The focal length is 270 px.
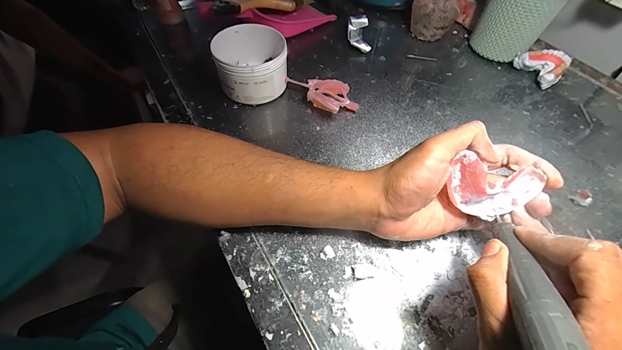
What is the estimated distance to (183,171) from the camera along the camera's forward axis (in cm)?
22.3

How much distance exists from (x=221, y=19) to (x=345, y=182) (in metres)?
0.34

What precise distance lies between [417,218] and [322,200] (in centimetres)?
8.4

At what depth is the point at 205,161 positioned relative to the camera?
0.748ft

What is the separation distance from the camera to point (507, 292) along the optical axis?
0.16m

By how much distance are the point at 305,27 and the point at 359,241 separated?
0.37 metres

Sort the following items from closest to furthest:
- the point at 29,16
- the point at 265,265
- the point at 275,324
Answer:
1. the point at 275,324
2. the point at 265,265
3. the point at 29,16

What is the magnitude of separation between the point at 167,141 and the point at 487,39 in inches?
18.79

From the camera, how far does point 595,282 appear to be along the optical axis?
5.48 inches

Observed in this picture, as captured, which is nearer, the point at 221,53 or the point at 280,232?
the point at 280,232

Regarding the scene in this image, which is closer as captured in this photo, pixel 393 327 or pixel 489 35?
pixel 393 327

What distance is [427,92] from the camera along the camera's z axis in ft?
1.29

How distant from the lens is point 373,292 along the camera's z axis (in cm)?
24.1

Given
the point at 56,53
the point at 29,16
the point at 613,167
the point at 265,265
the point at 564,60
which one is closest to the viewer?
the point at 265,265

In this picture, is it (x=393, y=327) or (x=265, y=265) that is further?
(x=265, y=265)

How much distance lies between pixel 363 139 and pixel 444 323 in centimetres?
20.6

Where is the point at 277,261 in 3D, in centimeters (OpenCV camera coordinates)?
(-3.1, 8.1, 25.4)

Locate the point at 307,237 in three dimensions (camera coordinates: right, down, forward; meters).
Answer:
(-0.003, 0.061, 0.267)

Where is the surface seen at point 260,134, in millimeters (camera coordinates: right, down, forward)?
(-63, -50, 340)

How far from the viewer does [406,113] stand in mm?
369

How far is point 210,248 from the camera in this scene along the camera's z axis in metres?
1.08

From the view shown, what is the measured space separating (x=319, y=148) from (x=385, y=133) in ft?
0.29

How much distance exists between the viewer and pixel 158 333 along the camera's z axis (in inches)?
15.31
